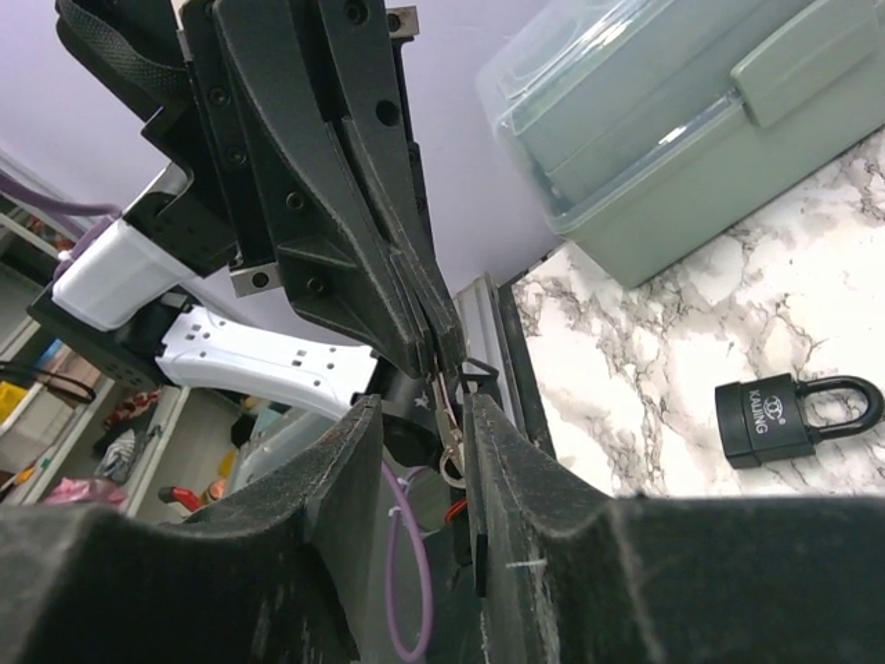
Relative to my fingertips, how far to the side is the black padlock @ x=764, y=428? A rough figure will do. Roughly 20 cm to the right for the black padlock @ x=764, y=428.
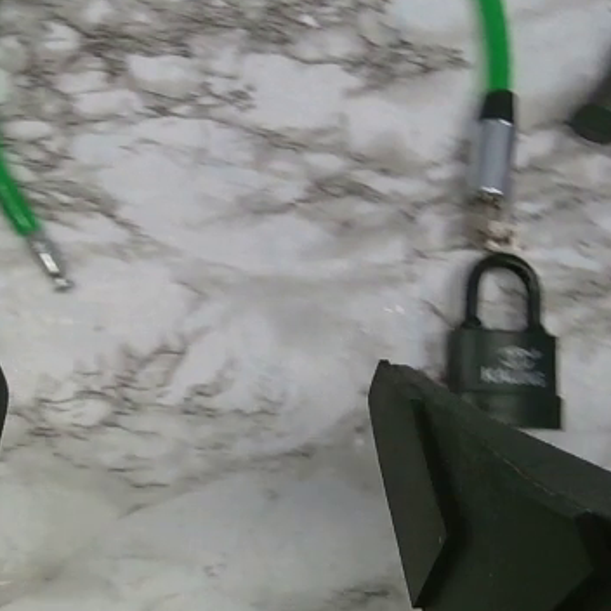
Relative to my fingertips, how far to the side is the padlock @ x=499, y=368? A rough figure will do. Roughly 14 cm to the right for the padlock @ x=499, y=368.
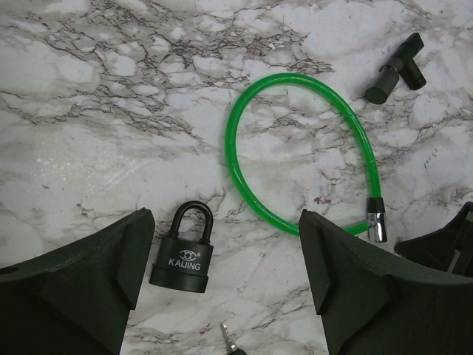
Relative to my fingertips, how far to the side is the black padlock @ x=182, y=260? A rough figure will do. Roughly 5 cm to the left for the black padlock @ x=182, y=260.
